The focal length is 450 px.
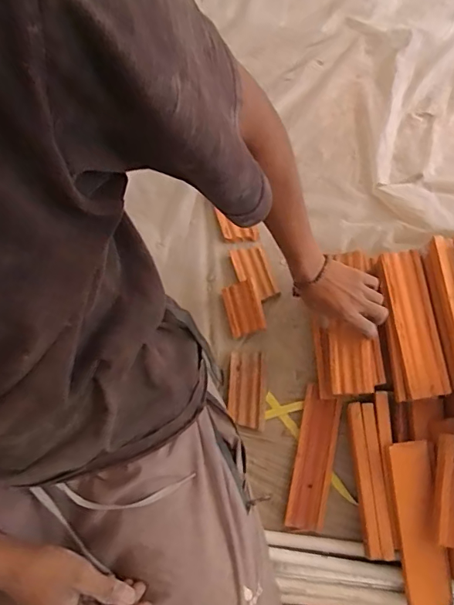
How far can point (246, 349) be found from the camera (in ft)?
2.55

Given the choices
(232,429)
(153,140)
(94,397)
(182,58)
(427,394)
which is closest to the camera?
(182,58)

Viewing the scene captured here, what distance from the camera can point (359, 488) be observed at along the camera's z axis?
26.28 inches

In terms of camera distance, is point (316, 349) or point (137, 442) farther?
point (316, 349)

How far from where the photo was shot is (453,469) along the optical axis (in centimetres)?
56.4

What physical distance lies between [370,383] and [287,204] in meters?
0.31

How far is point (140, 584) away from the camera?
487 millimetres

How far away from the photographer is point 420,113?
89.1cm

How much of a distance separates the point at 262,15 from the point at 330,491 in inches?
37.96

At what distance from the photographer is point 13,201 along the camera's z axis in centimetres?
21.1

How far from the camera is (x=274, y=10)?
1018mm

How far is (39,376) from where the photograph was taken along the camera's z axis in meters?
0.35

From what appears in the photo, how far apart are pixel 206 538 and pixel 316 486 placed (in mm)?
274

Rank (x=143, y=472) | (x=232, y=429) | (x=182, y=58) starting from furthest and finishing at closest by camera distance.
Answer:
(x=232, y=429) → (x=143, y=472) → (x=182, y=58)

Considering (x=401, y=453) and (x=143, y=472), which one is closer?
(x=143, y=472)

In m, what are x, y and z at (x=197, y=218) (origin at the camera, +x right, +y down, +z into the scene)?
(-0.047, -0.150, 0.879)

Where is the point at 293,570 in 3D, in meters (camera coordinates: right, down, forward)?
(0.102, 0.409, 0.642)

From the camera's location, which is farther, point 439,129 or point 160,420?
point 439,129

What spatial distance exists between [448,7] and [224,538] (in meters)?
1.12

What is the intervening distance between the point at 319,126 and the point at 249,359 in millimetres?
492

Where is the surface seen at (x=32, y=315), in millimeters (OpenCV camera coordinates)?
(-106, 9, 276)

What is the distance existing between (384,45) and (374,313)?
64.2 cm

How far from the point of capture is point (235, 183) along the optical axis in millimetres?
293
